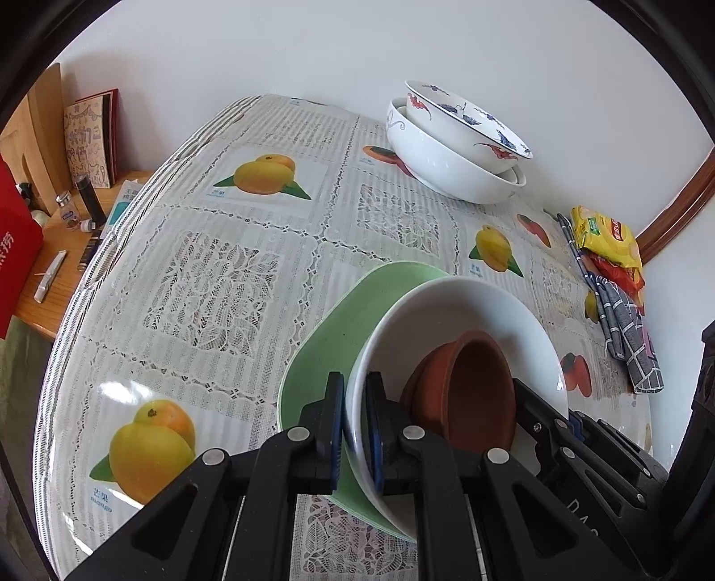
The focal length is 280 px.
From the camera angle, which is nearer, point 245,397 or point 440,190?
point 245,397

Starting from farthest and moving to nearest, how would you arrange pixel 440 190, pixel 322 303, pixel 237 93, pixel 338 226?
pixel 237 93 → pixel 440 190 → pixel 338 226 → pixel 322 303

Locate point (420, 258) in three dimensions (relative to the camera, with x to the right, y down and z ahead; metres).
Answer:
(0.058, -0.045, 0.227)

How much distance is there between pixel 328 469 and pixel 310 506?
3.23 inches

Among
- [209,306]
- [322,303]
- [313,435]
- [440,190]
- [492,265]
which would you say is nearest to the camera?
[313,435]

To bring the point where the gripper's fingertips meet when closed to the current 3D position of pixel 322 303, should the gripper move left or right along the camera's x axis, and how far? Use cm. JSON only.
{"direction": "left", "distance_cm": 1.9}

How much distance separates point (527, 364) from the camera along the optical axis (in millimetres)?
132

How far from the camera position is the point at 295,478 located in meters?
0.064

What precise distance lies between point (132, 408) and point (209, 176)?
200 millimetres

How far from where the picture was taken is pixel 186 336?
141 millimetres

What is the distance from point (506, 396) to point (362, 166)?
26.0cm

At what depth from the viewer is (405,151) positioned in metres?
0.252

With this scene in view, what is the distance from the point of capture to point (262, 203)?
20.5 cm

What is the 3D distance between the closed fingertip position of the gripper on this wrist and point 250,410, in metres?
0.059

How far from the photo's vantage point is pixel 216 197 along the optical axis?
0.636 feet

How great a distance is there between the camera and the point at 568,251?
1.251ft

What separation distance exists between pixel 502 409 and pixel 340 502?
3.56 inches

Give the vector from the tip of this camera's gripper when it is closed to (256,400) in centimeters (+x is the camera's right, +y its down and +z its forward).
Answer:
(-5.2, 1.4, 0.9)

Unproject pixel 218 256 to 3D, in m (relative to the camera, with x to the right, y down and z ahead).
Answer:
(-0.092, -0.038, 0.171)

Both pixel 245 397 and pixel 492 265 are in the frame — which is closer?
pixel 245 397

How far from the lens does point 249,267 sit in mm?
174

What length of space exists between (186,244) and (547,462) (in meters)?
0.247

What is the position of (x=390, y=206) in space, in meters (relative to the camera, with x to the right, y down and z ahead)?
(0.036, -0.101, 0.250)

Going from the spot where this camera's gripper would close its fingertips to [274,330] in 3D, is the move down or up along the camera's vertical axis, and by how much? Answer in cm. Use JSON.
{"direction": "up", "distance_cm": 2.3}

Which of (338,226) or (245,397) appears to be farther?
(338,226)

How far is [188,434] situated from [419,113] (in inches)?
13.33

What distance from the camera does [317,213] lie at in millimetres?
216
